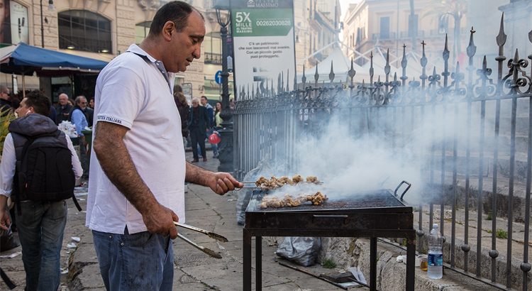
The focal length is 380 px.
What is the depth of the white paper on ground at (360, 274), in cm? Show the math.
Edge pixels: (357, 266), (366, 284)
Actual size ≈ 20.4 cm
Size in pixels = sqrt((366 - 357)^2 + (284 - 266)^2) = 20 px
Depth = focal length * actual size / size in pixels = 380 * 20.4 / 20 = 387.6 cm
